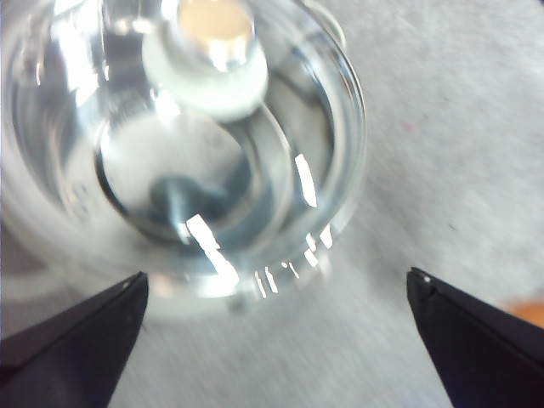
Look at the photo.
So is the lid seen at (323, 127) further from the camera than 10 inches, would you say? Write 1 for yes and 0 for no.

1

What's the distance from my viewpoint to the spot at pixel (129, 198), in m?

0.336 meters

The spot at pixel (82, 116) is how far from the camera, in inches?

12.3 inches

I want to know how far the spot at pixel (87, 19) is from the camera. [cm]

25.9 centimeters

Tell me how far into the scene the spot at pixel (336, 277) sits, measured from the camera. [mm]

386 millimeters

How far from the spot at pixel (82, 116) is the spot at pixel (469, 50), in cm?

54.2 centimeters

